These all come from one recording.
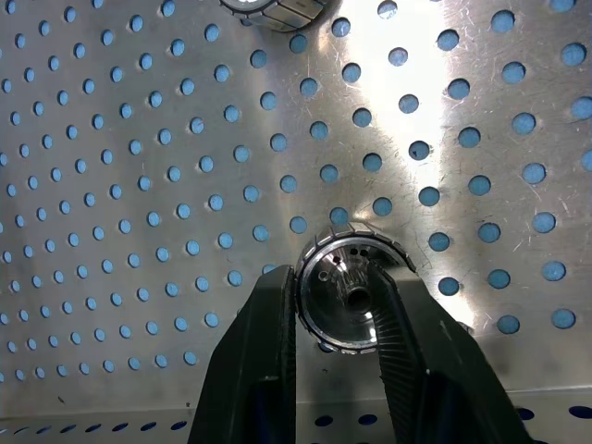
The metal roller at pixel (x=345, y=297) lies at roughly 11.6 centimeters from the camera.
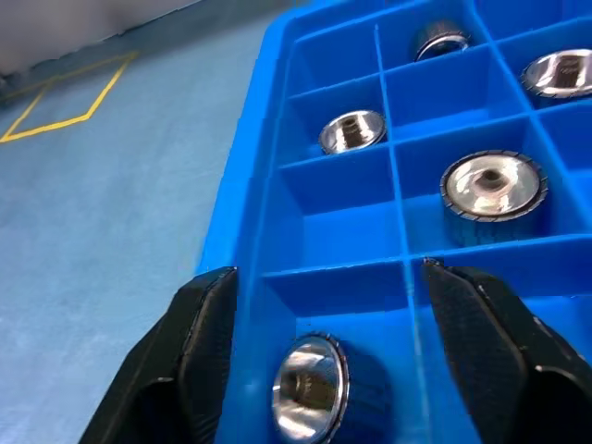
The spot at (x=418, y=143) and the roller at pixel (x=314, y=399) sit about 10.8 centimeters from each other.
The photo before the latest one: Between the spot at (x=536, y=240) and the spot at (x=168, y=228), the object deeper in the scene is the spot at (x=168, y=228).
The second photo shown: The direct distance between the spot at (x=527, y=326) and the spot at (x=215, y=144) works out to 25.5 centimeters.
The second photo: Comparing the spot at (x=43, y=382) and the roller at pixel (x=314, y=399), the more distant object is the spot at (x=43, y=382).
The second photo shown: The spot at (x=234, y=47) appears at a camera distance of 39.4 centimeters.
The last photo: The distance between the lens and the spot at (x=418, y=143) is 15.4 centimeters.
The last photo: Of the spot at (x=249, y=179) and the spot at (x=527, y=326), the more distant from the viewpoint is the spot at (x=249, y=179).
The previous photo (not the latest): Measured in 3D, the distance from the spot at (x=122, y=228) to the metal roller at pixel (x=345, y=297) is 10.6 centimeters.
